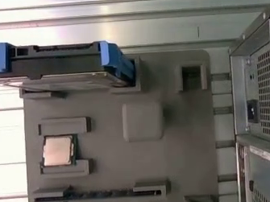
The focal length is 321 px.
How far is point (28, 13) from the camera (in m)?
0.381
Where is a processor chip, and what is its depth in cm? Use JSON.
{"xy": [58, 150], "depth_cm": 35.7}
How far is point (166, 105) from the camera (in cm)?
37.3
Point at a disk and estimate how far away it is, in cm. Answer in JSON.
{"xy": [47, 63], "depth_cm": 22.3}
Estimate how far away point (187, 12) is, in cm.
38.5
